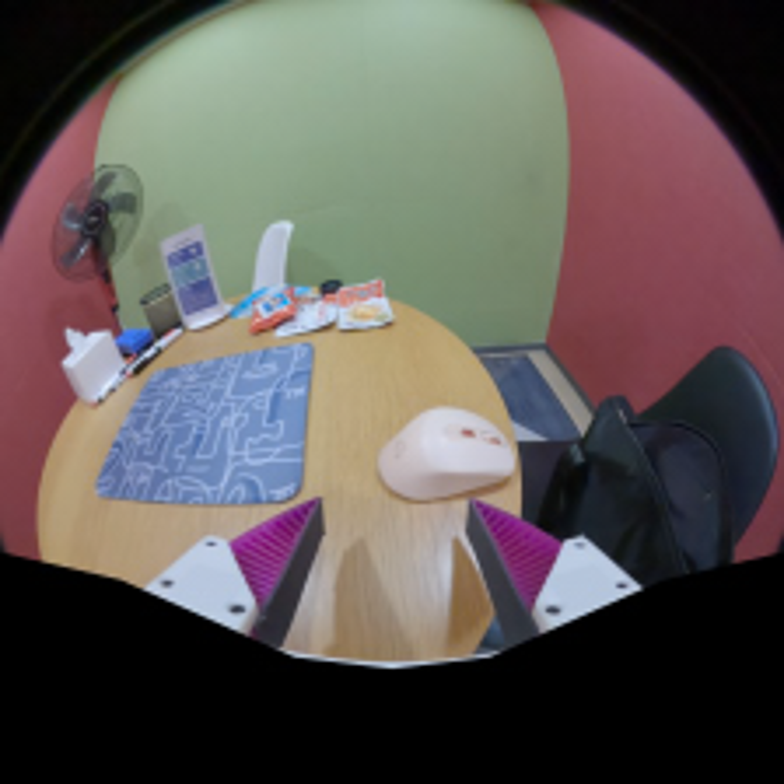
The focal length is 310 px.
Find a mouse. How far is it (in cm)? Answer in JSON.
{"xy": [442, 453], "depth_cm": 22.5}
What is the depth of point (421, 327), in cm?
44.3
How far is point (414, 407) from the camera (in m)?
0.317
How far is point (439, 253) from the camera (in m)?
1.254
